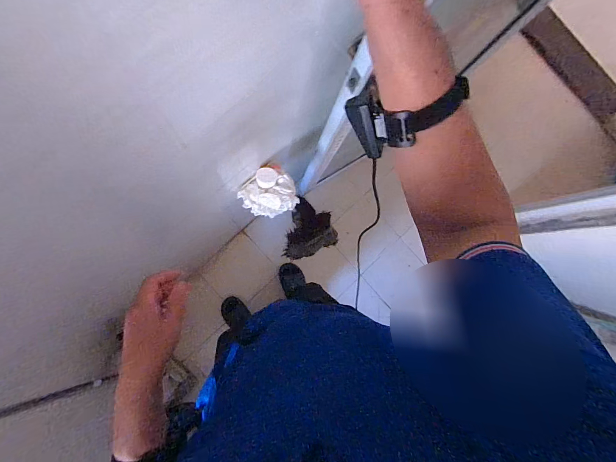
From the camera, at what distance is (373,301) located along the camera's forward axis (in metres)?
1.756

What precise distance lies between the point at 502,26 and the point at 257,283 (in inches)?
56.99

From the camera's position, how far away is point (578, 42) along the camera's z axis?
205.7 cm

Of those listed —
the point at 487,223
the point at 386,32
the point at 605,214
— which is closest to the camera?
the point at 386,32

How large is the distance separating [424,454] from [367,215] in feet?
3.775

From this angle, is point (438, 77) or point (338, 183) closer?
point (438, 77)

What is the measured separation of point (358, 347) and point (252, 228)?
3.472 feet

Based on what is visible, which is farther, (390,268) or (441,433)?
(390,268)

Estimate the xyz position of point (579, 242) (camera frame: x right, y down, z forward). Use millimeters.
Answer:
(722, 30, 839)

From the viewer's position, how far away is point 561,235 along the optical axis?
35.43 inches

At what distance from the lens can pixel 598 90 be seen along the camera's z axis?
173.9 cm

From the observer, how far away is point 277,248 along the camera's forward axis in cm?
172.1

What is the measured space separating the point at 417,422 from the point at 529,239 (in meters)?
0.685

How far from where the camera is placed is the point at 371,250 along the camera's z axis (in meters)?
1.728

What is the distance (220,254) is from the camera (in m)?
1.625

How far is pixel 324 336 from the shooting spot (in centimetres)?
75.6

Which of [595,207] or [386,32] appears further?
[595,207]

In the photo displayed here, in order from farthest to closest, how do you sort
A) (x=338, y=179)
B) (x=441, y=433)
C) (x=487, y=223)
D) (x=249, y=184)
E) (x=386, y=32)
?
(x=338, y=179) → (x=249, y=184) → (x=441, y=433) → (x=487, y=223) → (x=386, y=32)

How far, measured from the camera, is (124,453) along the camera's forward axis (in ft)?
1.279

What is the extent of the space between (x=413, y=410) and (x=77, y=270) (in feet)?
2.720

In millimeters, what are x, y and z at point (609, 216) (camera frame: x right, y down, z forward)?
(1141, -55, 1193)

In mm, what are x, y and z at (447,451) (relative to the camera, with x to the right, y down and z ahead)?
(283, 446, 639)

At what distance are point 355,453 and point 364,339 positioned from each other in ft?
0.749
